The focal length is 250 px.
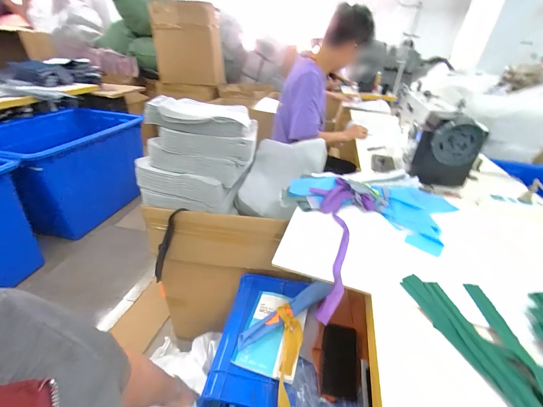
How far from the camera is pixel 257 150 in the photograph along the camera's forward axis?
938 millimetres

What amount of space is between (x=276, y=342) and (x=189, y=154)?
538 millimetres

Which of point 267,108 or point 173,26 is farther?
point 173,26

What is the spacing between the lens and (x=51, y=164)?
1418mm

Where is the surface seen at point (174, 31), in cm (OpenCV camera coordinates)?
(-84.6, -150.1, 214.4)

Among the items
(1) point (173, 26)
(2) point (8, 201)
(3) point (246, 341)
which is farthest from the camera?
(1) point (173, 26)

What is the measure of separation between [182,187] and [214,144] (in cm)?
14.9

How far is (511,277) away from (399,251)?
19.0cm

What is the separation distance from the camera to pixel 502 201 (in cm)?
63.8

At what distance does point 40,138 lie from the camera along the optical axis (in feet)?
4.790

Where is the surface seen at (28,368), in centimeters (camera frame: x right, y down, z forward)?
(-16.6, 11.4, 16.8)

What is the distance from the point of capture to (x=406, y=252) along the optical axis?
512 millimetres

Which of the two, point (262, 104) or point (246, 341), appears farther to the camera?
point (262, 104)

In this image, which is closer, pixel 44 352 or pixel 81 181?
pixel 44 352

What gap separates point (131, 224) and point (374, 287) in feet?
5.808

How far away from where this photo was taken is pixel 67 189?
1526 mm

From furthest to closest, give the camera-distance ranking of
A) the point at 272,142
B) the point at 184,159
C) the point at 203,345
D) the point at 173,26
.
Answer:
the point at 173,26 > the point at 272,142 > the point at 203,345 > the point at 184,159

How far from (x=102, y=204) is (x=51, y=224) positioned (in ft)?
0.934

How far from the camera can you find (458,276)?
1.527 ft

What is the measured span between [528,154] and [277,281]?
1561 mm

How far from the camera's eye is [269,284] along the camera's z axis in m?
0.777

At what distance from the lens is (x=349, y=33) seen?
0.930 meters

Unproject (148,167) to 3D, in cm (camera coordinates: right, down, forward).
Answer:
(-35.2, -10.2, 70.0)
